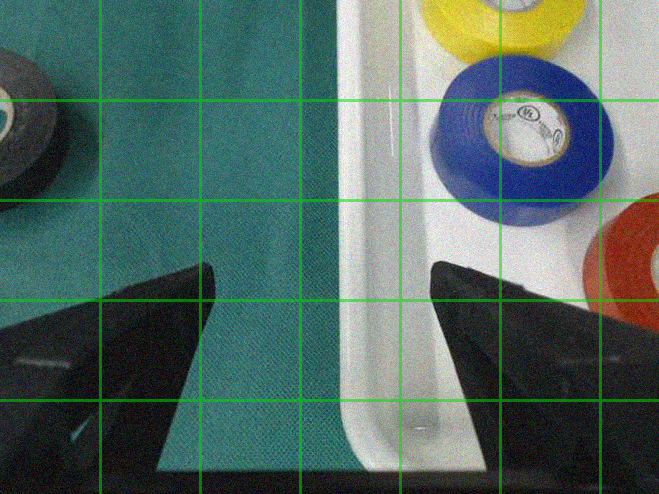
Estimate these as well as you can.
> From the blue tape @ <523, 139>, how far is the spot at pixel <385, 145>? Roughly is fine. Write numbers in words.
six centimetres
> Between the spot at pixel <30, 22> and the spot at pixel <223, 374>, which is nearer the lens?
the spot at pixel <223, 374>
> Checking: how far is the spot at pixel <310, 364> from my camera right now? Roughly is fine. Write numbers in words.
twenty-six centimetres
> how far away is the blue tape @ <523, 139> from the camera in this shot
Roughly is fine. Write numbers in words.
thirty centimetres
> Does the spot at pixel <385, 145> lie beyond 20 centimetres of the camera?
yes
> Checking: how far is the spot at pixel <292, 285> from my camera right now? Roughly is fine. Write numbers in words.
twenty-seven centimetres
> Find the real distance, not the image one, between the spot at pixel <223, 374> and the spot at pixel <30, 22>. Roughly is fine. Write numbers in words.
nineteen centimetres
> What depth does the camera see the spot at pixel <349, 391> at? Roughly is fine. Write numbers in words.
twenty-one centimetres
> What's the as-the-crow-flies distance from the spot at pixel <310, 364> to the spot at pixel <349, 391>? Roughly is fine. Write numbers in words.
five centimetres
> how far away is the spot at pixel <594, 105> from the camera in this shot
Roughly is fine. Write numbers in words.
twenty-nine centimetres
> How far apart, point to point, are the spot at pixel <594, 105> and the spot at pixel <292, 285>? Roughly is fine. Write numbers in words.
fifteen centimetres
